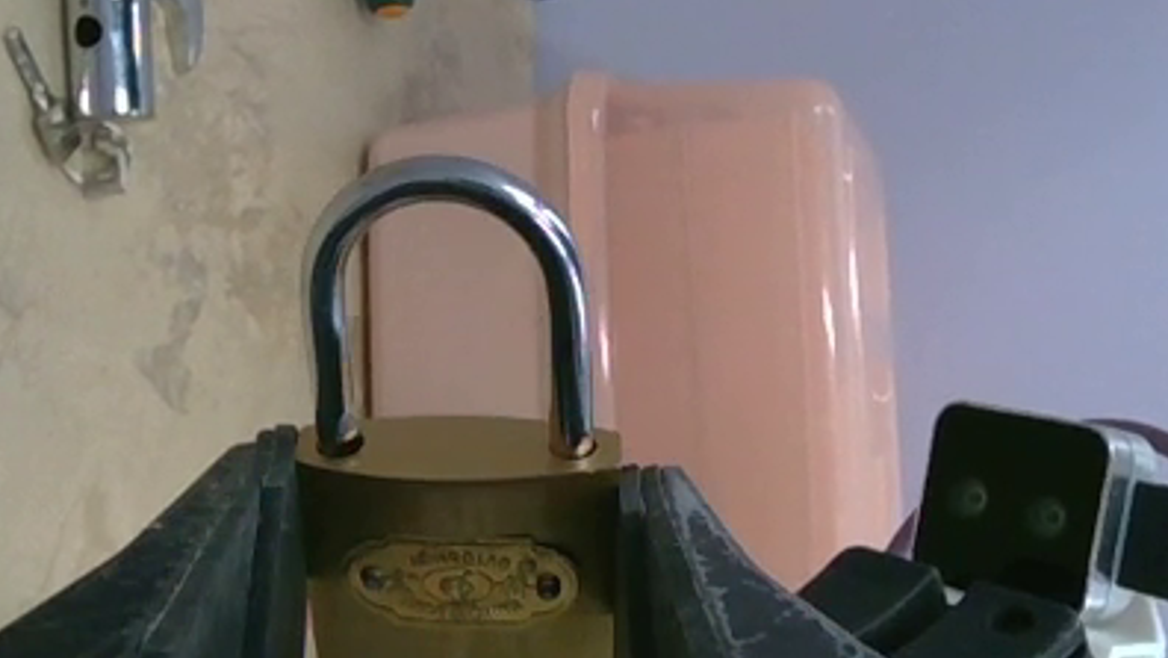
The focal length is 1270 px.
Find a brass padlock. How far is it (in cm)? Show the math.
Location: (452, 506)
Opposite edges: (314, 423), (591, 423)
Span in pixels = 591 - 314 = 277 px
Actual span: about 3.0 cm
Distance = focal length * actual span / span in pixels = 1270 * 3.0 / 277 = 13.8 cm
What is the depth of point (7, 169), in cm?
36.8
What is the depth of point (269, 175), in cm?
50.4
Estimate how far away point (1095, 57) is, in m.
0.743
